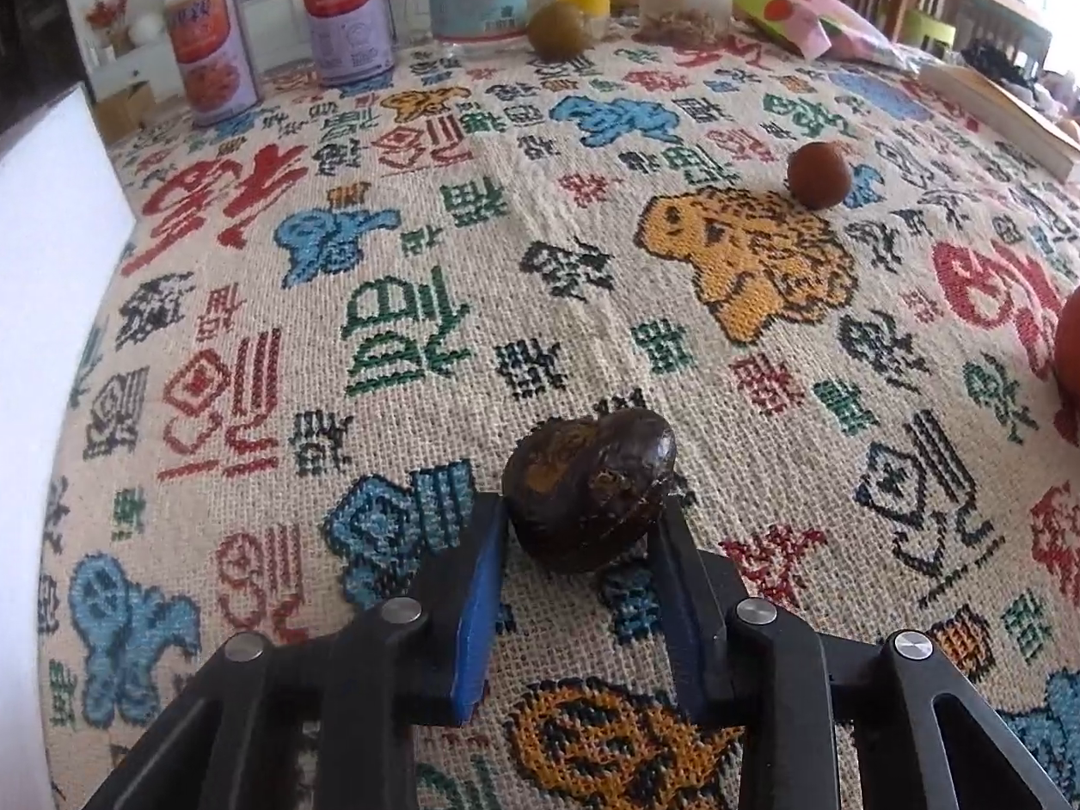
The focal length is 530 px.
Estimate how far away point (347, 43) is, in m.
0.31
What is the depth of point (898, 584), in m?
0.12
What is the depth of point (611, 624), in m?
0.12
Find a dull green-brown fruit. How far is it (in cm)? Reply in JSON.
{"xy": [559, 35], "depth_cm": 33.4}
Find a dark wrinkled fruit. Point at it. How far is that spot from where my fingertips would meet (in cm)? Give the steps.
Where the fingertips would meet: at (573, 512), depth: about 13.1 cm
Dark wrinkled fruit: at (587, 486), depth: about 10.8 cm
Forward = object depth - fingertip depth = 10.8 - 13.1 = -2.3 cm
Right of the fingertips: about 0.3 cm
Down from the fingertips: about -1.1 cm
Straight-line distance = sqrt(forward^2 + right^2 + down^2) = sqrt((-2.3)^2 + 0.3^2 + (-1.1)^2) = 2.6 cm
